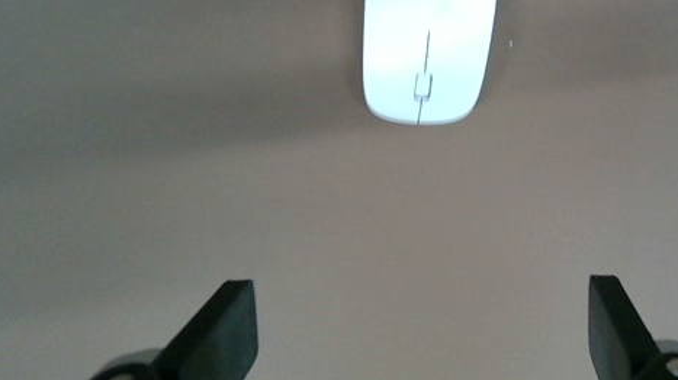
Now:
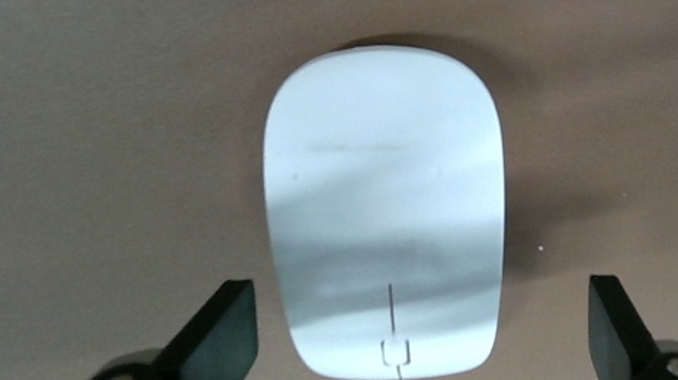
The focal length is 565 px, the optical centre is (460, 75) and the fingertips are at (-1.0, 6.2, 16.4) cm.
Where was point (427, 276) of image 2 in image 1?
[451, 26]
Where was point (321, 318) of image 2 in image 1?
[387, 51]
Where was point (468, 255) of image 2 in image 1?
[475, 17]
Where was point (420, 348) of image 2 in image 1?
[437, 87]
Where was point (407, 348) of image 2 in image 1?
[430, 82]
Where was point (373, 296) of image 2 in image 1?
[417, 40]
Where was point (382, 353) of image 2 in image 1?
[415, 85]
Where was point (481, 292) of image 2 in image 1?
[478, 48]
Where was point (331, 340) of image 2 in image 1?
[386, 72]
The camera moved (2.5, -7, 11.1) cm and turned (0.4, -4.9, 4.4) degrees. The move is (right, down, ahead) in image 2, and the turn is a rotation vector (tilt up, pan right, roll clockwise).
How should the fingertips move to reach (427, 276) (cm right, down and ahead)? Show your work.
In image 1: (451, 26)
Lens distortion: small
Corrected for the turn = (451, 26) rotated by (-0.4, 4.9, -4.4) degrees = (496, 29)
Parallax in y = 29 - 276 = -247 px
Pixels from centre = 29 - 75 = -46 px
Depth = (focal length × move down - pixels from centre × move ahead) / parallax = (565 × (-7) - (-46) × 11.1) / (-247) = (-3955 - (-510.6)) / (-247) = -3444.4 / (-247) = 13.9 cm
Right of the camera = (x - centre x) × depth / focal length = (427 - 460) × 13.9 / 565 = -0.8 cm
Down from the camera = (y - centre y) × depth / focal length = (276 - 75) × 13.9 / 565 = 4.9 cm
Offset = (right, down, depth) - fingertips = (-0.8, 4.9, 13.9) - (-1.0, 6.2, 16.4) = (0.2, -1.3, -2.5) cm
Between the fingers? maybe
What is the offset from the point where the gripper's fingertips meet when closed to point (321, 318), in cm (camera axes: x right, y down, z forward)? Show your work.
In image 1: (387, 51)
Lens distortion: small
Corrected for the turn = (387, 51) rotated by (-0.4, 4.9, -4.4) degrees = (434, 59)
Parallax in y = 59 - 318 = -259 px
Pixels from centre = 59 - 75 = -16 px
Depth = (focal length × move down - pixels from centre × move ahead) / parallax = (565 × (-7) - (-16) × 11.1) / (-259) = (-3955 - (-177.6)) / (-259) = -3777.4 / (-259) = 14.6 cm
Right of the camera = (x - centre x) × depth / focal length = (321 - 460) × 14.6 / 565 = -3.6 cm
Down from the camera = (y - centre y) × depth / focal length = (318 - 75) × 14.6 / 565 = 6.3 cm
Offset = (right, down, depth) - fingertips = (-3.6, 6.3, 14.6) - (-1.0, 6.2, 16.4) = (-2.6, 0.1, -1.8) cm
Between the fingers? maybe
